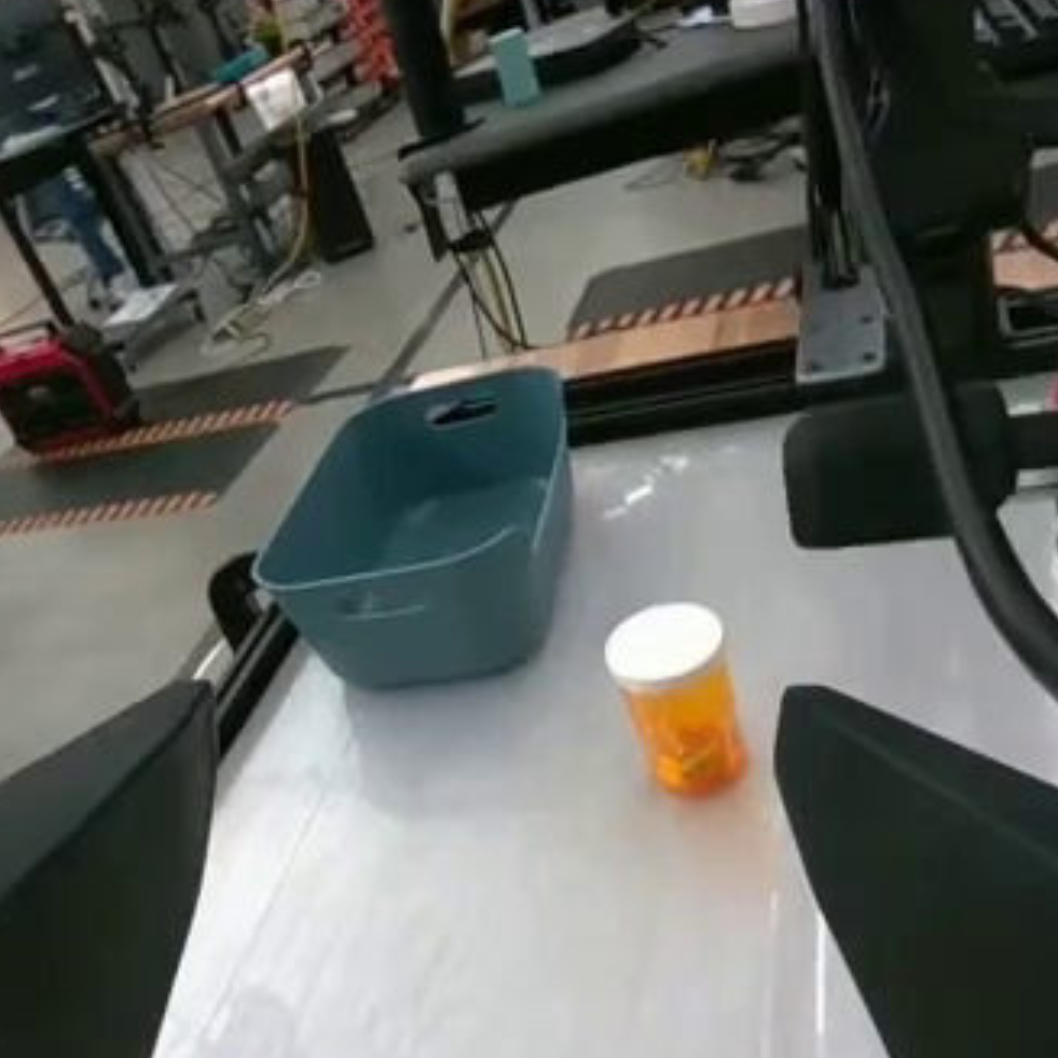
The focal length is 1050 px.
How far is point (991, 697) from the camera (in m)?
0.404
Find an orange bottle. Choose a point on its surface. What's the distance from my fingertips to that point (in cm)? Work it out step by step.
Where the fingertips would meet: at (504, 726), depth ≈ 11.0 cm
Orange bottle: at (677, 703), depth ≈ 39.0 cm
Forward = object depth - fingertip depth = 39.0 - 11.0 = 28.0 cm
Right of the fingertips ≈ 9.1 cm
Down from the fingertips ≈ 4.1 cm
Distance = sqrt(forward^2 + right^2 + down^2) = sqrt(28.0^2 + 9.1^2 + 4.1^2) = 29.7 cm
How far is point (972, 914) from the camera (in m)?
0.076
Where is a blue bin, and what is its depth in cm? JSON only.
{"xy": [422, 535], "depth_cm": 65.7}
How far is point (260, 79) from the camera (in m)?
4.326
